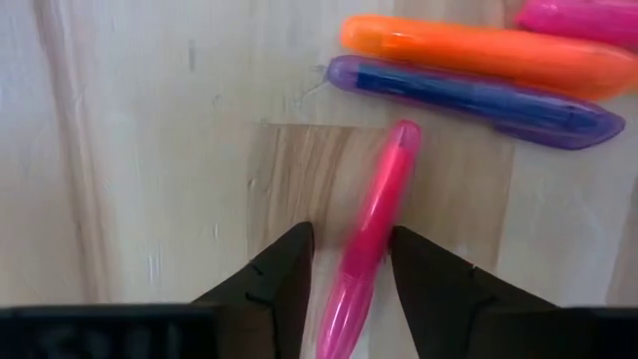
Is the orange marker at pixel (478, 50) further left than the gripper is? No
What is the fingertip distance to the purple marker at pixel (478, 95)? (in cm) 5.8cm
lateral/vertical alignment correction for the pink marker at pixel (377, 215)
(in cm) 0.5cm right, 1.7cm up
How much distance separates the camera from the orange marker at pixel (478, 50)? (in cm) 7.8cm
